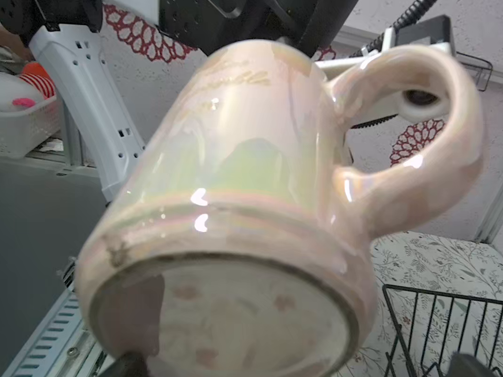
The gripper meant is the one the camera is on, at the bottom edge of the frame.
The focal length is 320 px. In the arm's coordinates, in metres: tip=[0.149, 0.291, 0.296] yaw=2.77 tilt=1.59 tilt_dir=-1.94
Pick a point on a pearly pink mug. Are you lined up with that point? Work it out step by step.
Pearly pink mug: at (224, 271)
Where the gripper would land if lowered straight down: (295, 372)
Error right in the image ~ -0.024 m
Error up in the image ~ -0.006 m (as if seen from straight overhead; perspective puts the point's pixel above the landing spot)
Image right, in the arm's axes = (cos(yaw), sin(yaw)) = (cos(2.77), sin(2.77)) = (-0.932, 0.363)
Image up, in the arm's axes = (-sin(yaw), cos(yaw)) = (-0.363, -0.932)
Move = error right * image right + error up * image up = -0.024 * (-0.932, 0.363) + (-0.006) * (-0.363, -0.932) = (0.025, -0.003) m
Target = tip + move = (0.149, 0.291) + (0.025, -0.003) = (0.174, 0.288) m
Length of the move = sqrt(0.025**2 + (-0.003)**2) = 0.025 m
Lined up (within 0.02 m)? 0.025 >= 0.02, so no
